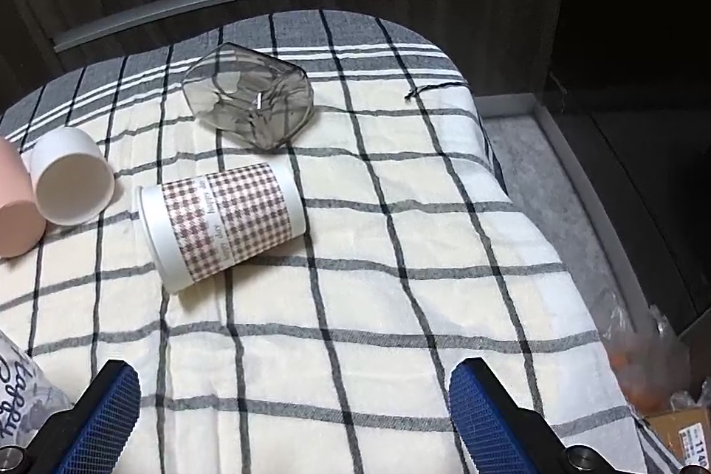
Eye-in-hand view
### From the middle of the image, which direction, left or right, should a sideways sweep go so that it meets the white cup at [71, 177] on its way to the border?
left

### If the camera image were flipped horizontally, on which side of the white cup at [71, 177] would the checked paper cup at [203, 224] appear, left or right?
left

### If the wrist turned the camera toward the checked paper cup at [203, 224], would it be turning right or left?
left

